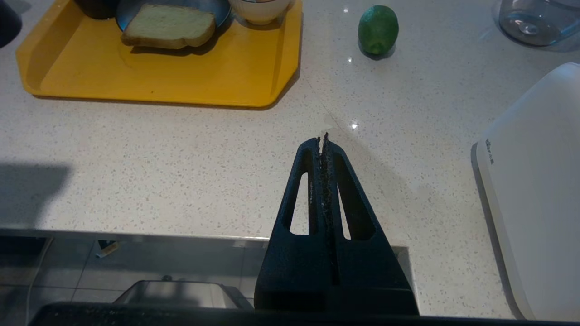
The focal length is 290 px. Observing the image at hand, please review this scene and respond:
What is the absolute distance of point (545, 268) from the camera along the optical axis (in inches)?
10.03

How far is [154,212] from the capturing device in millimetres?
341

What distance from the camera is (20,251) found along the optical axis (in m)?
1.102

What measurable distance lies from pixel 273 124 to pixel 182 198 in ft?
0.506

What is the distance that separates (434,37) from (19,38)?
0.707m

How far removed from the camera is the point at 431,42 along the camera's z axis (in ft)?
1.666

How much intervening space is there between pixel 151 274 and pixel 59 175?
2.737ft

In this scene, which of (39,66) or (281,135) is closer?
(281,135)

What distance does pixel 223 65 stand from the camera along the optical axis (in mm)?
460

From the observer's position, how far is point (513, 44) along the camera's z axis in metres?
0.512

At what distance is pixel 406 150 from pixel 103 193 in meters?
0.388

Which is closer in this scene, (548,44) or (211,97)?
(211,97)

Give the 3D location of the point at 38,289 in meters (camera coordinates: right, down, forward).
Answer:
(-0.906, 0.450, 1.037)

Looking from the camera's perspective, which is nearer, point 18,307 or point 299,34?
point 299,34

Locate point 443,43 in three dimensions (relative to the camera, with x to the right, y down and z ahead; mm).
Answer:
(266, -211, 507)

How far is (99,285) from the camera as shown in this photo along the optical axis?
1.043 metres

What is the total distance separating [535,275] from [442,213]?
4.07 inches

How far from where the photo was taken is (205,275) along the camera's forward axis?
106.2cm

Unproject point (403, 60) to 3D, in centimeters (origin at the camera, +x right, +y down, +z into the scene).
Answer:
(18.5, -17.1, 48.2)

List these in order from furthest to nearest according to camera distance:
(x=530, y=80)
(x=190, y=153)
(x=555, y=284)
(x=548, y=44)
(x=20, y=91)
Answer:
(x=548, y=44), (x=530, y=80), (x=20, y=91), (x=190, y=153), (x=555, y=284)

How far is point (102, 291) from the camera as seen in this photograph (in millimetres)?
1034

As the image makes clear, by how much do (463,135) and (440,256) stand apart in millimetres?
183

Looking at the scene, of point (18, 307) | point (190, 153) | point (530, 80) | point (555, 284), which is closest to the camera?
point (555, 284)
